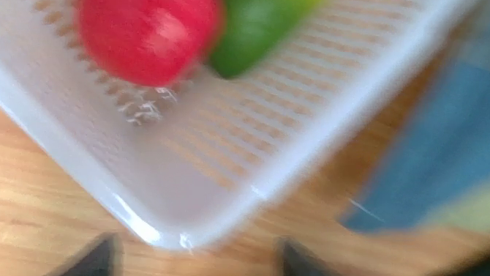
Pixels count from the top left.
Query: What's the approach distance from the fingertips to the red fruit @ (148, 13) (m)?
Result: 0.126 m in the pointing direction.
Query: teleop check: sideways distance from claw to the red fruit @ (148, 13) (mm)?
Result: Just about 24 mm to the left.
